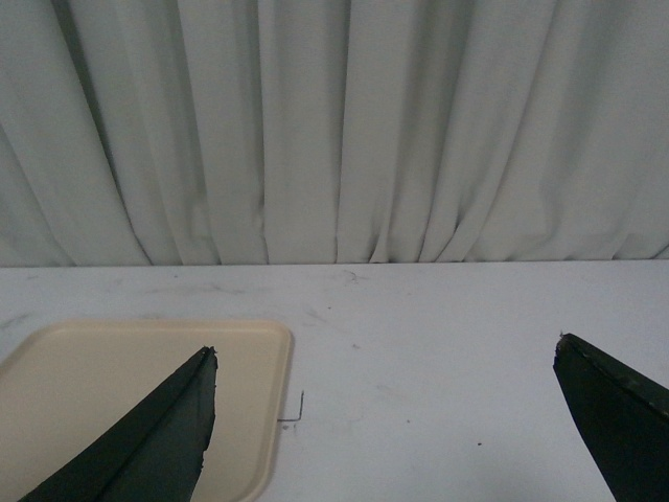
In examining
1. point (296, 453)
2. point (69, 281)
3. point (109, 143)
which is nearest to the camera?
point (296, 453)

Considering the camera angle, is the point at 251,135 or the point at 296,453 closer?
the point at 296,453

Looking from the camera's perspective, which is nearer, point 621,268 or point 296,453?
point 296,453

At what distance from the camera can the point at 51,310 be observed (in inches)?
21.33

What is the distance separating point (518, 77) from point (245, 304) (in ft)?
1.381

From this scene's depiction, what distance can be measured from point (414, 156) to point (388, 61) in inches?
4.87

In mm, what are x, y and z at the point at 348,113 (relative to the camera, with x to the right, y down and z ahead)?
(15, -160, 468)

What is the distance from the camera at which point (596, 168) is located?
52.6 cm

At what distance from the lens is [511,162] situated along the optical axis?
0.519 meters

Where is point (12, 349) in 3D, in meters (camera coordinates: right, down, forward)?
(-0.375, 0.109, 0.479)

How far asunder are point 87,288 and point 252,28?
418 millimetres

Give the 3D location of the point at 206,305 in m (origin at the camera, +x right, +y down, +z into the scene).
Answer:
(-0.169, 0.065, 0.546)

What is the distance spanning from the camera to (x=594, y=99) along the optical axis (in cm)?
47.9

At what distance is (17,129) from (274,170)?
1.002 ft

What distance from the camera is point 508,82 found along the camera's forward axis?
0.452 meters

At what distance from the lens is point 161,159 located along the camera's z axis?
500mm

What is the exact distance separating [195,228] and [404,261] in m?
0.306

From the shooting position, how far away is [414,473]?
345 mm

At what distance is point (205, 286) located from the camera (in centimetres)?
58.7

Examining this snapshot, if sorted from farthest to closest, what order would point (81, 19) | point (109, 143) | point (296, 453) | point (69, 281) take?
point (69, 281) > point (109, 143) > point (81, 19) > point (296, 453)

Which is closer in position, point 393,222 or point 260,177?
point 260,177

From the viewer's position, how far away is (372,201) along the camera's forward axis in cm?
54.0

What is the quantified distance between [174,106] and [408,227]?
333 millimetres
